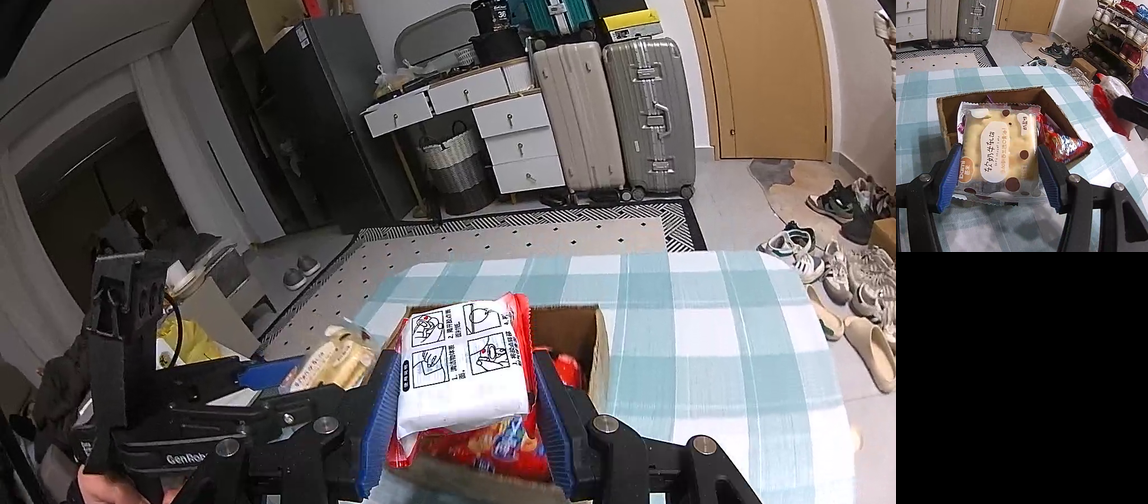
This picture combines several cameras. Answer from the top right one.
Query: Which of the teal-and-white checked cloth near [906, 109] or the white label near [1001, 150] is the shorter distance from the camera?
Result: the white label
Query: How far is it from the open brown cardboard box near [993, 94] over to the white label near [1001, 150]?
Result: 7.2 in
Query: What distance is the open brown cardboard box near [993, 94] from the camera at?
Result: 10.9 in
